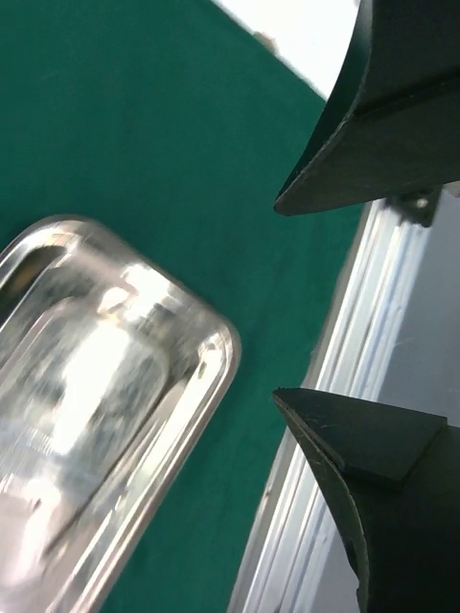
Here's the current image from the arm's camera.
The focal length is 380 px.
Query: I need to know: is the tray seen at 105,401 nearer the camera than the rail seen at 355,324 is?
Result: yes
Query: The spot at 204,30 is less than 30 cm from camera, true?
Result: yes
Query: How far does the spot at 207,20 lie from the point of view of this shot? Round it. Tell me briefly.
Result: About 24 cm from the camera.
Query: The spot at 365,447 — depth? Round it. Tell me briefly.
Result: That's 9 cm.
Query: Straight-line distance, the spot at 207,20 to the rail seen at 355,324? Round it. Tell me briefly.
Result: They're about 26 cm apart.
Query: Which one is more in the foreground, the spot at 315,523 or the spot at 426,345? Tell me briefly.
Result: It looks like the spot at 315,523 is nearer.
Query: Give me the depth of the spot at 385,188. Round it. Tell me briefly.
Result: About 11 cm.
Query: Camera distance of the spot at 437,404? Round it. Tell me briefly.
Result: Somewhere near 45 cm.
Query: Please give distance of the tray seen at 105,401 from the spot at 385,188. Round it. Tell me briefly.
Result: approx 20 cm
